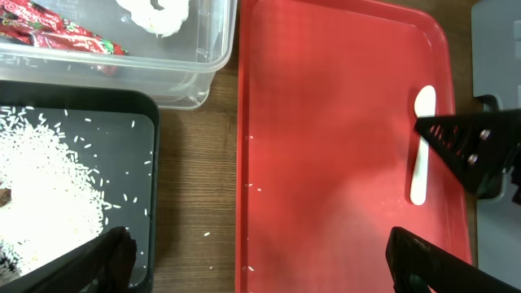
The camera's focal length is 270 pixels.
Question: What's the image-vertical offset of the red tray at 343,57 from the gripper's line in the wrist camera, in inches? Just the number. Positive means up.
Answer: 1

Question: How much more must the gripper move forward for its fingers to be level with the red tray at 343,57, in inches? Just the number.
Answer: 11

Question: Exercise: find the lateral displacement from the fingertips to the red tray at 343,57. I need it in inches. Just the number. Positive means right.
Answer: 4

